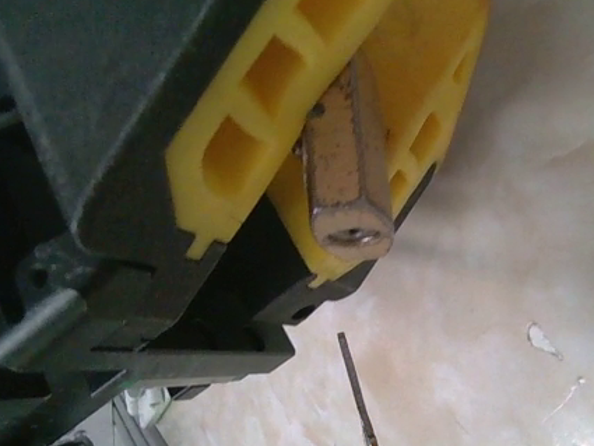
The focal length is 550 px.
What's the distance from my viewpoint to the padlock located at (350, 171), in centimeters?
about 7.8 centimeters
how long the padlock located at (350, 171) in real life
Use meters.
about 0.031 meters
